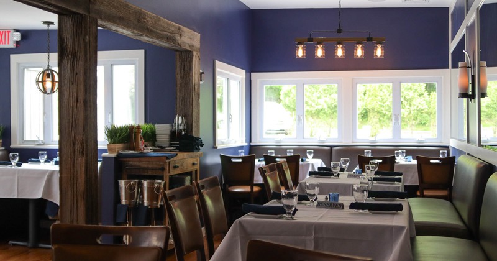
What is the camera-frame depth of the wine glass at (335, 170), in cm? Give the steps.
Edge pixels: (336, 161), (336, 177)
True size across the view ≈ 15.4 cm
Apparent size = 177 - 161 = 16 px
Focal length ≈ 560 px
Depth = focal length · true size / apparent size = 560 · 15.4 / 16 = 539.0 cm
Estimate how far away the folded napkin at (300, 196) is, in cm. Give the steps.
Edge pixels: (271, 195), (317, 197)
True size across the view ≈ 29.2 cm
Apparent size = √((317 - 271)² + (197 - 195)²) = 46 px
Depth = focal length · true size / apparent size = 560 · 29.2 / 46 = 355.5 cm
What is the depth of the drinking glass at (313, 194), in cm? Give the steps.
Edge pixels: (312, 181), (312, 205)
True size across the view ≈ 14.7 cm
Apparent size = 205 - 181 = 24 px
Depth = focal length · true size / apparent size = 560 · 14.7 / 24 = 343.0 cm
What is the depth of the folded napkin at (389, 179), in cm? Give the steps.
Edge pixels: (372, 179), (401, 179)
True size across the view ≈ 24.4 cm
Apparent size = 401 - 372 = 29 px
Depth = focal length · true size / apparent size = 560 · 24.4 / 29 = 471.2 cm
